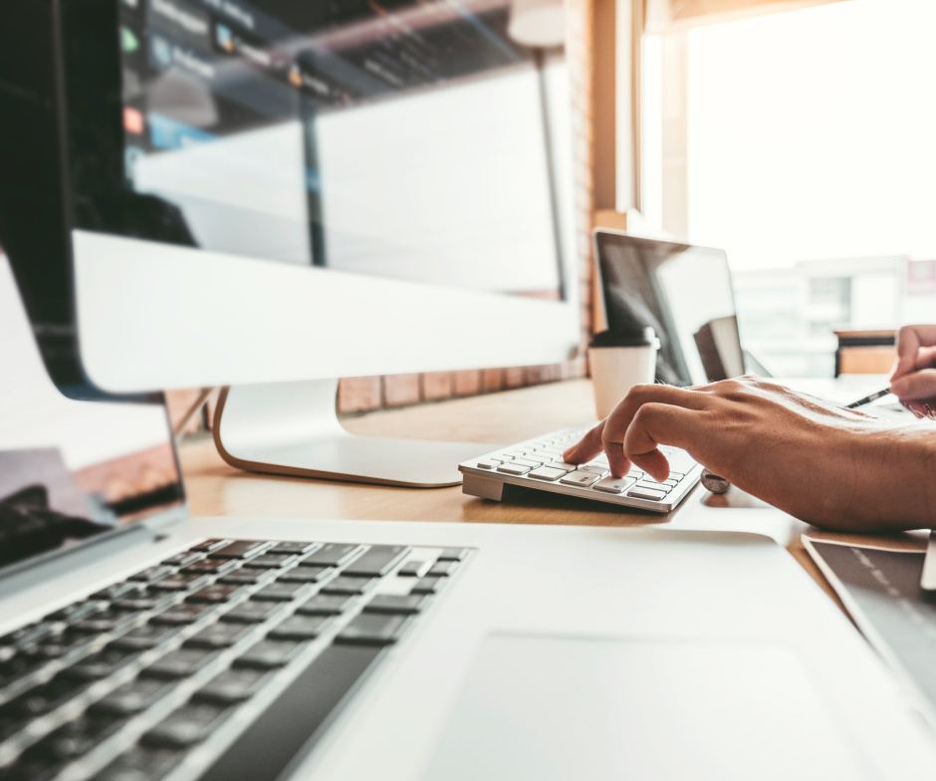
Query: distance camera the white keyboard located at x=578, y=477
In millimetres, please.
Result: 447
